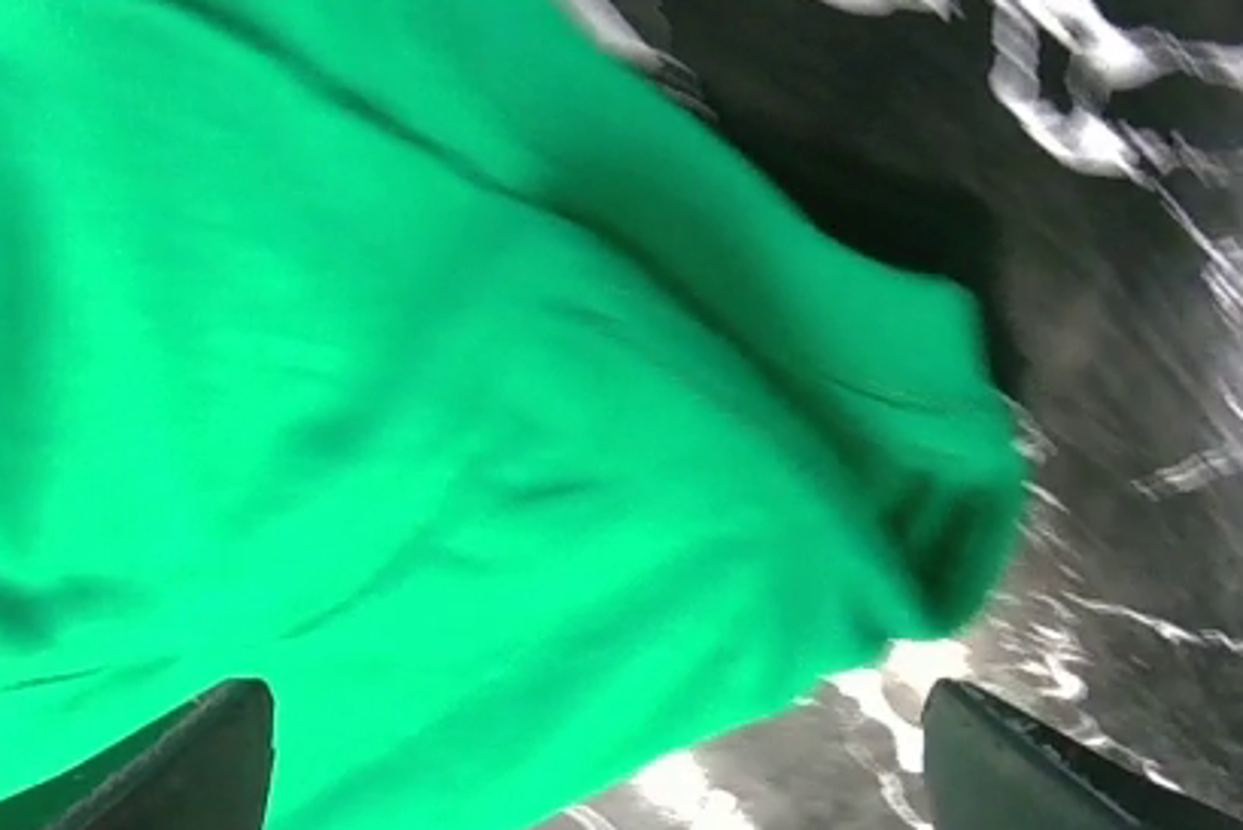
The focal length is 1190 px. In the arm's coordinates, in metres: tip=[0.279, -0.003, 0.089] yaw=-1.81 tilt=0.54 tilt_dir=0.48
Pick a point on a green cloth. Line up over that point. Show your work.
Green cloth: pixel (165, 284)
Going straight down, the gripper lands at: (743, 494)
Error right in the image ~ -0.116 m
Error up in the image ~ 0.028 m
Image right, in the arm's axes = (cos(yaw), sin(yaw)) = (cos(-1.81), sin(-1.81)) = (-0.237, -0.972)
Image up, in the arm's axes = (-sin(yaw), cos(yaw)) = (0.972, -0.237)
Move = error right * image right + error up * image up = -0.116 * (-0.237, -0.972) + 0.028 * (0.972, -0.237) = (0.055, 0.106) m
Target = tip + move = (0.279, -0.003) + (0.055, 0.106) = (0.334, 0.103) m
Distance to move = sqrt(0.055**2 + 0.106**2) = 0.119 m
Lined up before the move (within 0.02 m)? 0.119 >= 0.02, so no
